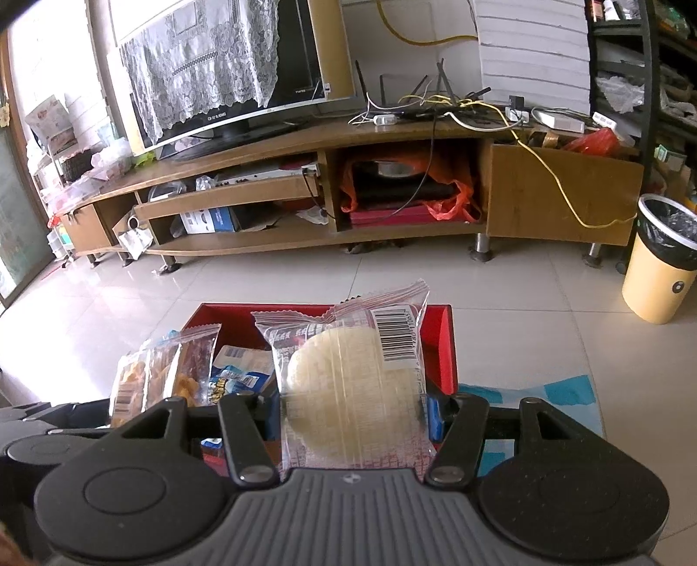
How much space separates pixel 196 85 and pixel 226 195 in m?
0.444

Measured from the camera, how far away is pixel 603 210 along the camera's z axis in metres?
0.596

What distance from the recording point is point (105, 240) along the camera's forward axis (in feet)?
3.792

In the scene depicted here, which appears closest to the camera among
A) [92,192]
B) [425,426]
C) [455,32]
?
[425,426]

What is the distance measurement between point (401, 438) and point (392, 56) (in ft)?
3.624

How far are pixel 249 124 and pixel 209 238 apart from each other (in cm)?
43.1

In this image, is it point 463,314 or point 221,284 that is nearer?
point 463,314

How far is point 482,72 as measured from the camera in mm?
765

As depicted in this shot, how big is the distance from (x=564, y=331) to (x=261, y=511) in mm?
790

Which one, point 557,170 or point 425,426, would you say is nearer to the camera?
point 425,426

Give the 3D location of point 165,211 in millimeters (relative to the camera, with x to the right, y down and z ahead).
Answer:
(-601, -295, 902)

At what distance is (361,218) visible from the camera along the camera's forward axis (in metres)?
0.828

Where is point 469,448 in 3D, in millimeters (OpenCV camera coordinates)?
(27, 33, 65)

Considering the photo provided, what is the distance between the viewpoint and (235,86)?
0.794 metres

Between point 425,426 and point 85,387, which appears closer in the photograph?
point 425,426

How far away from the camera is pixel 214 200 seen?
833mm

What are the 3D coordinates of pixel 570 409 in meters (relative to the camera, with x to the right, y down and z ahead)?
(0.218, 0.106, 0.257)

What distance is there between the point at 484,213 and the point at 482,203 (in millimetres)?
37

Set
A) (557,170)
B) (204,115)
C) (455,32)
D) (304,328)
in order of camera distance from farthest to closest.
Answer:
(204,115) → (455,32) → (557,170) → (304,328)

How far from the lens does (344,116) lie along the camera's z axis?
89.6 cm

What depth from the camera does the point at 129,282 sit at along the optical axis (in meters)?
1.147

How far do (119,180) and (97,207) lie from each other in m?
0.170

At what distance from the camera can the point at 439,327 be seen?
0.320 metres
